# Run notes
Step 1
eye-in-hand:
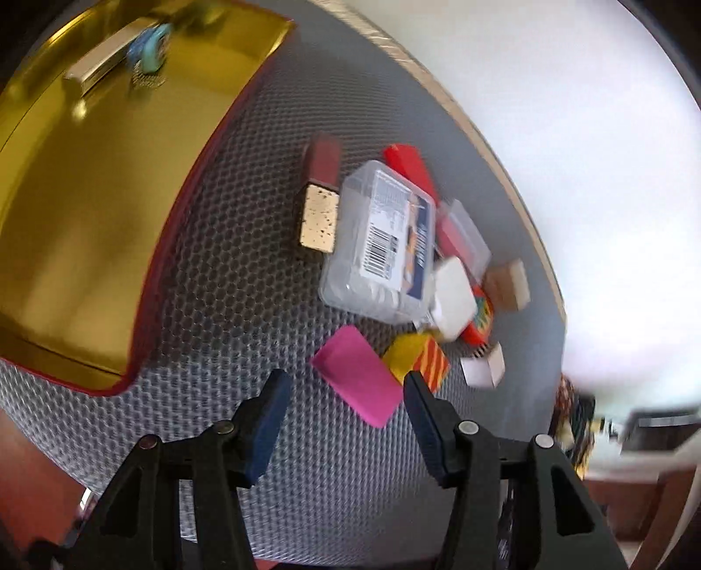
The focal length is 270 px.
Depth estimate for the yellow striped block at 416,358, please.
0.172 metres
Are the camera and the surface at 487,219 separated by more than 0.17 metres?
yes
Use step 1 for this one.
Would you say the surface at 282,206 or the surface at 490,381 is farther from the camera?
the surface at 490,381
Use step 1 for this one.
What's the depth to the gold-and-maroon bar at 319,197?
0.147 metres
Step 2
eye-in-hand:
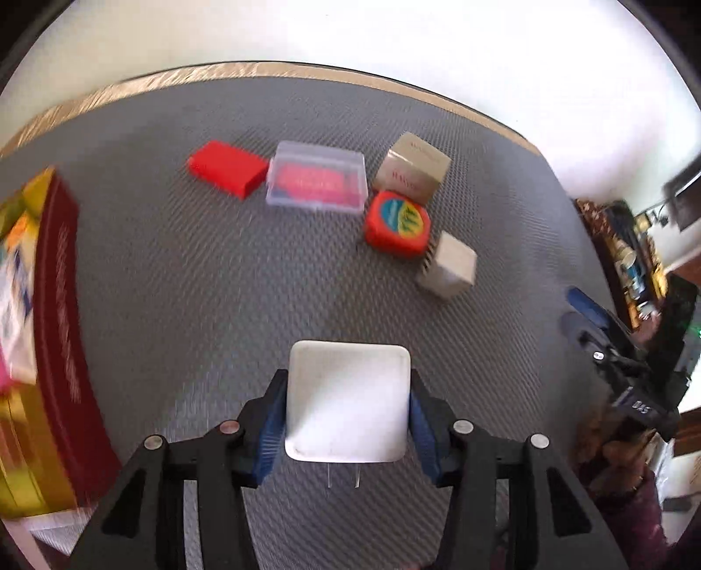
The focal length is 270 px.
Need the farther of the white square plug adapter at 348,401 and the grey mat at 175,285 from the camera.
the grey mat
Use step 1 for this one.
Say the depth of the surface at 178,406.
0.112 metres
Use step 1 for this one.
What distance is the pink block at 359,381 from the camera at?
0.158 metres
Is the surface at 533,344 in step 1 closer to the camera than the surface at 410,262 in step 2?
no
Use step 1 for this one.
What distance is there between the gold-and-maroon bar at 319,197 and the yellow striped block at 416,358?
0.118 metres
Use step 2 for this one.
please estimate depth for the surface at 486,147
0.301 metres
